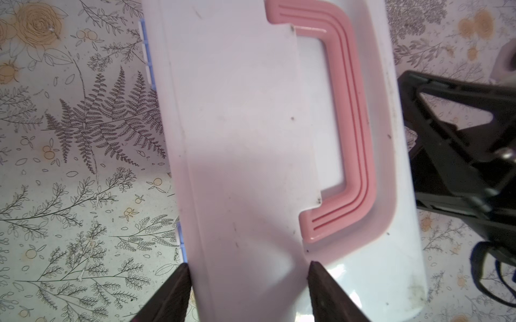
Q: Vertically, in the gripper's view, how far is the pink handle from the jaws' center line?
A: 112 mm up
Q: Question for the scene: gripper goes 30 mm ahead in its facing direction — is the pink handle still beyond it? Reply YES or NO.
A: YES
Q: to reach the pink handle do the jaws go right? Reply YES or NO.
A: YES
